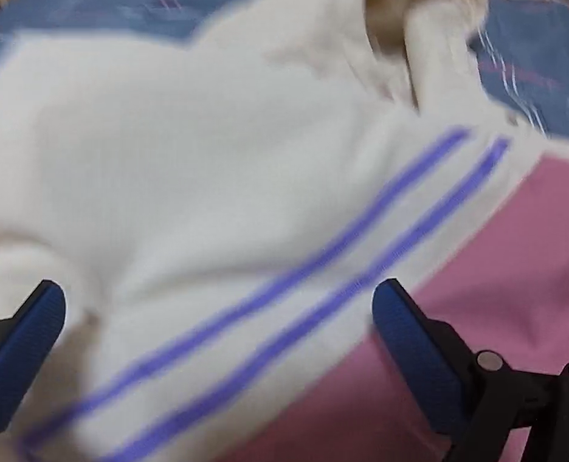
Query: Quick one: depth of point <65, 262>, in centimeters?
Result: Close to 12.8 centimeters.
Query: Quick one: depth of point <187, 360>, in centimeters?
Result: Close to 11.4 centimeters.
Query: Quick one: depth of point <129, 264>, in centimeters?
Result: Close to 13.2 centimeters.
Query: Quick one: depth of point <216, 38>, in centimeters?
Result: Close to 23.5 centimeters.
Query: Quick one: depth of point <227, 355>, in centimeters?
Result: Close to 11.6 centimeters.
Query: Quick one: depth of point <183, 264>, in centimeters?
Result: Close to 13.3 centimeters.
